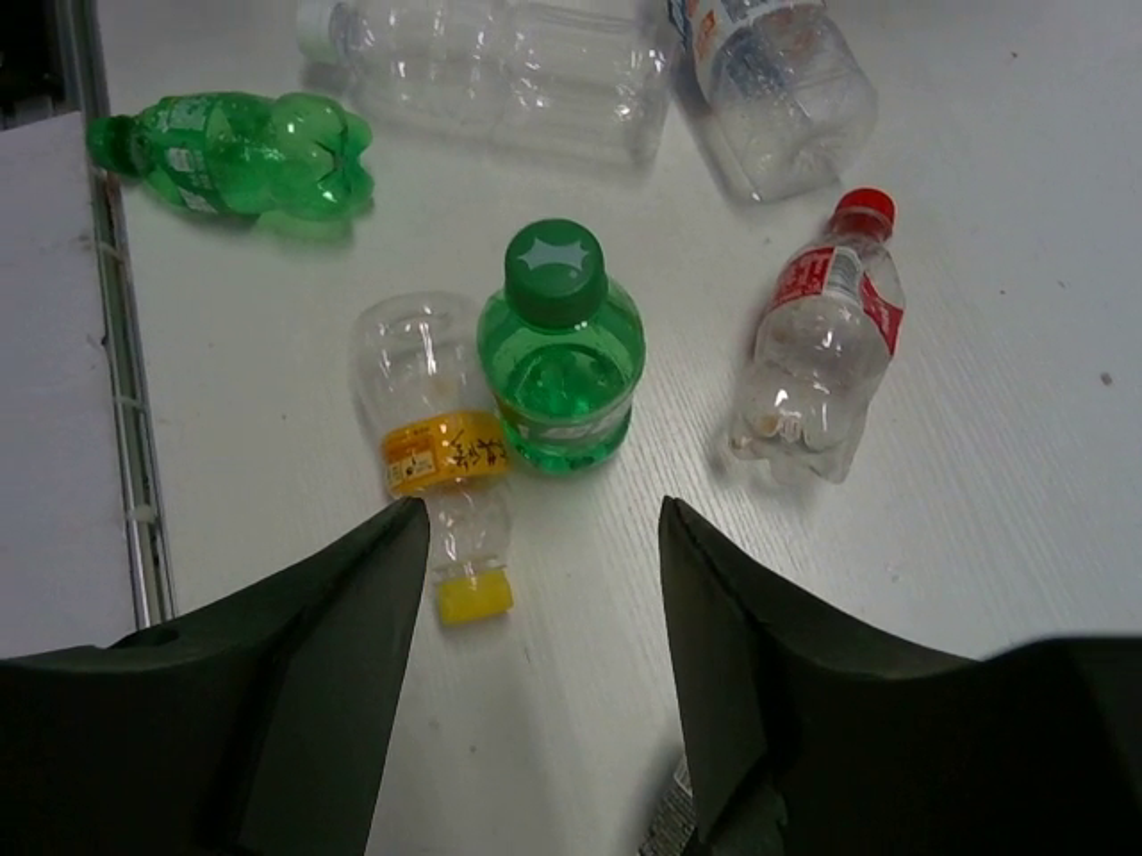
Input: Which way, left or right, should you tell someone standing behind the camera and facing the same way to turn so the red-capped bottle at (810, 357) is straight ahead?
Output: right
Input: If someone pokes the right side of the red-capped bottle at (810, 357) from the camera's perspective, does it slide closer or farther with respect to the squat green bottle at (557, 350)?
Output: closer
